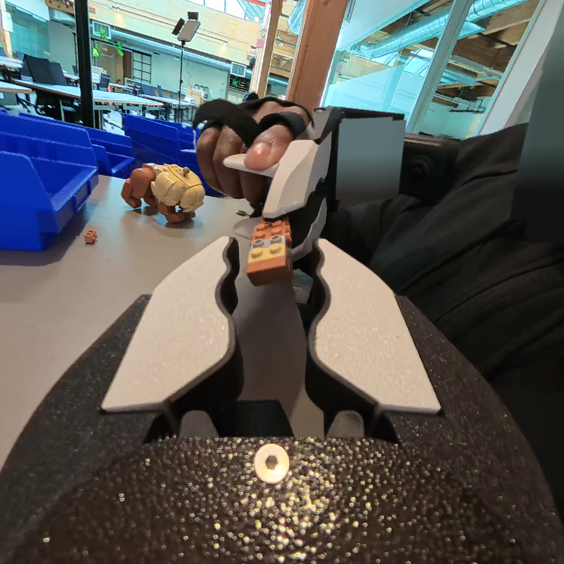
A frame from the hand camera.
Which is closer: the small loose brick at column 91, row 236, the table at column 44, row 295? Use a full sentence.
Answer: For the small loose brick at column 91, row 236 versus the table at column 44, row 295, closer to the camera is the table.
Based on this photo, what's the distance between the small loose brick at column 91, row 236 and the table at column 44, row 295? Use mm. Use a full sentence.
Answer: The distance from the small loose brick at column 91, row 236 to the table at column 44, row 295 is 107mm.
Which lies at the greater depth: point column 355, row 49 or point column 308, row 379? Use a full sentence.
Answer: Of the pair point column 355, row 49 and point column 308, row 379, the one farther out is point column 355, row 49.
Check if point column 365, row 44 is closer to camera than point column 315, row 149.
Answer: Nope.
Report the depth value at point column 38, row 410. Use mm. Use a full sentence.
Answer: From the viewpoint of this photo, point column 38, row 410 is 61mm away.
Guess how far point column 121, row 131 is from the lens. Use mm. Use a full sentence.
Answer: From the lens, point column 121, row 131 is about 4771mm away.
